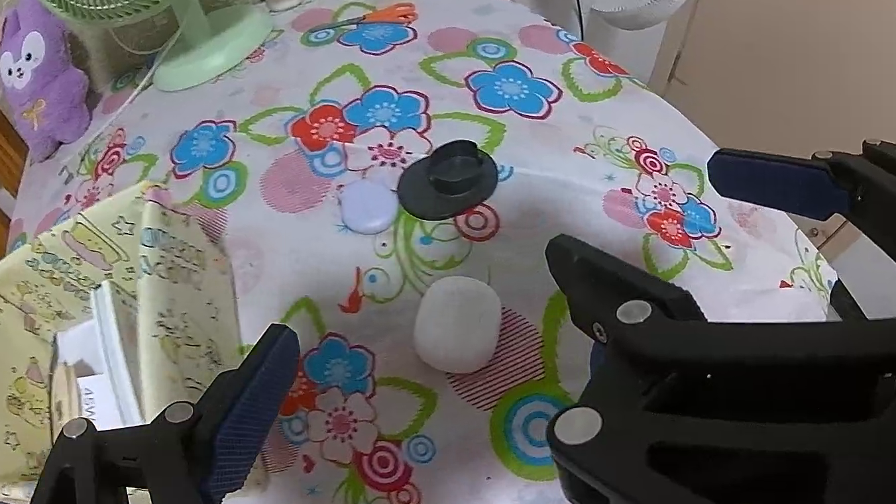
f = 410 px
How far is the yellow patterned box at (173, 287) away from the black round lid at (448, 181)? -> 0.177 meters.
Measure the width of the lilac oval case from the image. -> 0.039 meters.
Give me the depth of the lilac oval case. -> 0.266 meters.
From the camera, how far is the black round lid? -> 0.266 meters.
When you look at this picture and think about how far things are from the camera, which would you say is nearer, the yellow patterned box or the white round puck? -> The yellow patterned box.
